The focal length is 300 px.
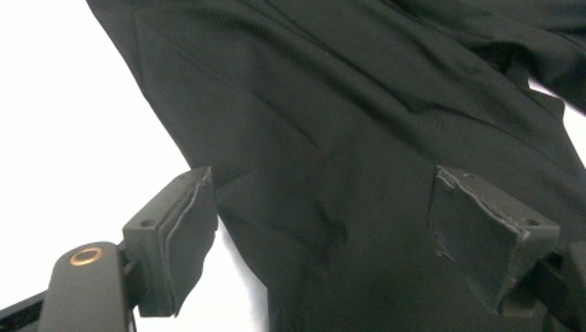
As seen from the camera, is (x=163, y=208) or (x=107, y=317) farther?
(x=163, y=208)

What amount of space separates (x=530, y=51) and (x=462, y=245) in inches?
9.56

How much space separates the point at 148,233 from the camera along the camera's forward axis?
61 millimetres

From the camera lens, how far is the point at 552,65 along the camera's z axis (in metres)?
0.240

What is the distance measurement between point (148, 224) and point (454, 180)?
0.079 m

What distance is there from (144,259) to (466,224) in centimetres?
7.9

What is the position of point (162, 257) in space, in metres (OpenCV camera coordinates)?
(-0.027, 0.019, 0.063)

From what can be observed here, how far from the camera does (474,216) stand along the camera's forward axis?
75 mm

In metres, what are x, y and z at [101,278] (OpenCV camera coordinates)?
(-0.035, 0.021, 0.054)

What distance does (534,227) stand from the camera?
0.199ft

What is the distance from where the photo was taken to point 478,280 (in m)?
0.075

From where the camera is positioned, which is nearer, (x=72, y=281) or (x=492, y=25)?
(x=72, y=281)

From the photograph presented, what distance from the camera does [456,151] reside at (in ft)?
0.702

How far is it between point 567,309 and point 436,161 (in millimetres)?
163

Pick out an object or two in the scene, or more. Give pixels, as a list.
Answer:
- fabric (332, 154)

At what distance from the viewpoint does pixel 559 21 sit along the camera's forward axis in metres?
0.257

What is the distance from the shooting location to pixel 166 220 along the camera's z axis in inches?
2.56

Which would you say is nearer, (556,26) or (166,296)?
(166,296)
